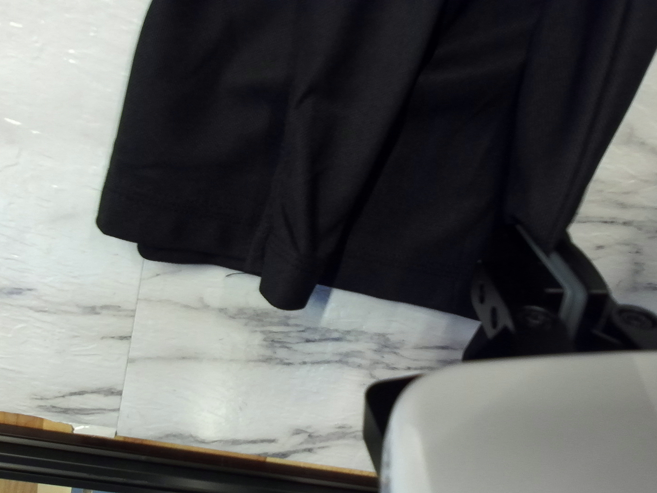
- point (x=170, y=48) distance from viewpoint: 18 centimetres
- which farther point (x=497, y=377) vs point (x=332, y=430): point (x=332, y=430)
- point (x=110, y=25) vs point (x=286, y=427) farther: point (x=286, y=427)
